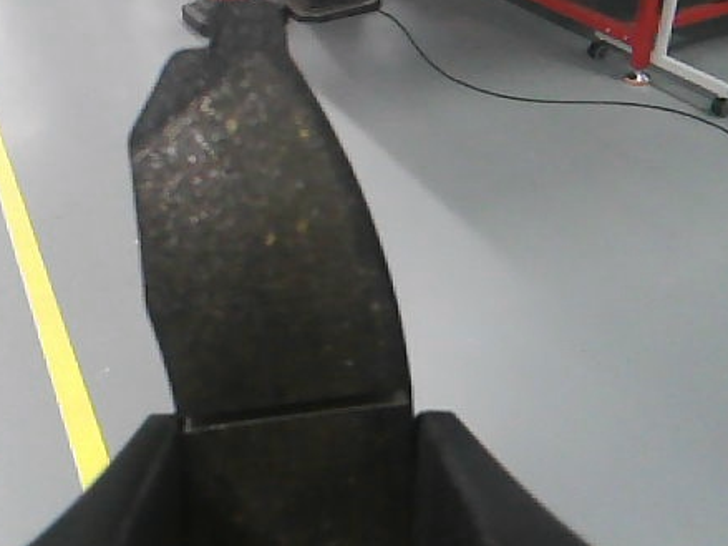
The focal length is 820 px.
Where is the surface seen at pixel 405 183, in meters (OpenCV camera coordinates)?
(0.108, -0.236, 2.161)

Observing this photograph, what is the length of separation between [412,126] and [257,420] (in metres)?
2.350

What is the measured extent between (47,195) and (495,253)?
1173mm

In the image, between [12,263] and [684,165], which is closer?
[12,263]

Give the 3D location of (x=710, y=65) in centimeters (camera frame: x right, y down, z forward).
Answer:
(107.6, -64.9, 265.7)

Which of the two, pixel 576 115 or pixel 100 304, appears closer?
pixel 100 304

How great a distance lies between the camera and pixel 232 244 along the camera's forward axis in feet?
0.373

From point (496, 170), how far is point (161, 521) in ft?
7.073

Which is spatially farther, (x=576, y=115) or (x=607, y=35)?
(x=607, y=35)

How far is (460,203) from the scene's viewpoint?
2.077 m

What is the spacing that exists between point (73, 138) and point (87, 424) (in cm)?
119.5

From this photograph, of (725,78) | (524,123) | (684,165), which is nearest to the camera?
(684,165)

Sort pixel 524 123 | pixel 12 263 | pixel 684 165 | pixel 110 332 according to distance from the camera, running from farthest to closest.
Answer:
pixel 524 123
pixel 684 165
pixel 12 263
pixel 110 332

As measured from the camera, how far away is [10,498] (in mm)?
1339

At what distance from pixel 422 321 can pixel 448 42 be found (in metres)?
1.533

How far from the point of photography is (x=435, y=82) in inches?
104.65

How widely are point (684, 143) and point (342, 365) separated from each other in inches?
92.72

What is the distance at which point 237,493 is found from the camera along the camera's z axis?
115 millimetres

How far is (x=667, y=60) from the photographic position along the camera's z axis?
2515 mm

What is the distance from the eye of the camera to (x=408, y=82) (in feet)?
8.750

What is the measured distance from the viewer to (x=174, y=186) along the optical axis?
109 millimetres

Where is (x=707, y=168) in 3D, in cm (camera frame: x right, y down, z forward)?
(87.3, -26.8, 217.8)

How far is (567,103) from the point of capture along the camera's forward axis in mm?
2500
